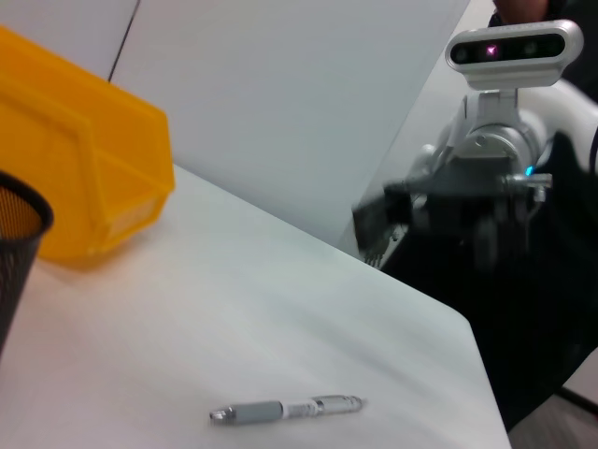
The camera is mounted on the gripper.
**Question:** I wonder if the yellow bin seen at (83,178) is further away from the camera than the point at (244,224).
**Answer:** no

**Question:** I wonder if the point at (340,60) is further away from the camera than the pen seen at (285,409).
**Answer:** yes

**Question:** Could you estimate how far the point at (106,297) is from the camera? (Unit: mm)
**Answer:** The depth is 428 mm.

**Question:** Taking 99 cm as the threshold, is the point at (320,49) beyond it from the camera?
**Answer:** no

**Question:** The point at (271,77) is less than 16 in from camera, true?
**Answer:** no

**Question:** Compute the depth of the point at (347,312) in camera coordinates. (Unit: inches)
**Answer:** I'd say 23.8 in.

